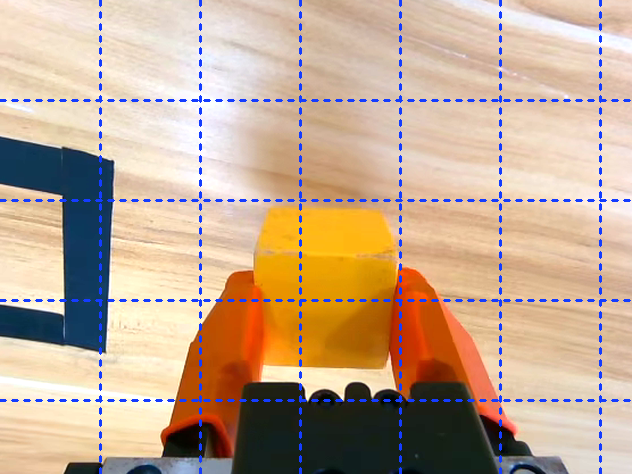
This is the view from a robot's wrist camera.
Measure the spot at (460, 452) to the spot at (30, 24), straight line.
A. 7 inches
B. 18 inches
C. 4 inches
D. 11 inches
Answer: A
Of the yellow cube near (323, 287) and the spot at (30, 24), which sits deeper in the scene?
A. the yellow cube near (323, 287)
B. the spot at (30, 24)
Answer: B
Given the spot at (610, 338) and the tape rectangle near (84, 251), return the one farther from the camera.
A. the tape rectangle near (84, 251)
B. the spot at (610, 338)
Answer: B
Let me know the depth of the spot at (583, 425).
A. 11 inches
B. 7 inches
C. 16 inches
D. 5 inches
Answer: A
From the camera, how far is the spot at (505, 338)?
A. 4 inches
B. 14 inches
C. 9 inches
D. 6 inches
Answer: C
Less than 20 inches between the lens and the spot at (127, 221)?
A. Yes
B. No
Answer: A
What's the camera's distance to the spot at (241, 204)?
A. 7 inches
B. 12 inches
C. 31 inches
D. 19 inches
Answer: A
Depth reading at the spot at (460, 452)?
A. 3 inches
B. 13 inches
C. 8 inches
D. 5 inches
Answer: A
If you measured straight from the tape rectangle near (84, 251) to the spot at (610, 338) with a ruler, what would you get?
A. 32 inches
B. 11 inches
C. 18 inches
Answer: B
